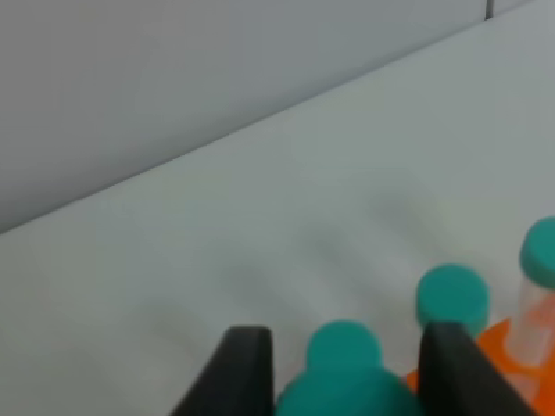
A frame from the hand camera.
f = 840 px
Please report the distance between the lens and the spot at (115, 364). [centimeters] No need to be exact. About 36 centimeters
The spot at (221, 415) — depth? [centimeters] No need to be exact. About 10 centimeters
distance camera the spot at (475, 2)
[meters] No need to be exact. About 0.48 meters
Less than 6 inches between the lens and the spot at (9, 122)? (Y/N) N
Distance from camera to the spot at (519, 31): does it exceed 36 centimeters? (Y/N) Y
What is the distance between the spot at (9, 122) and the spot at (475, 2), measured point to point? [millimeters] About 265 millimeters
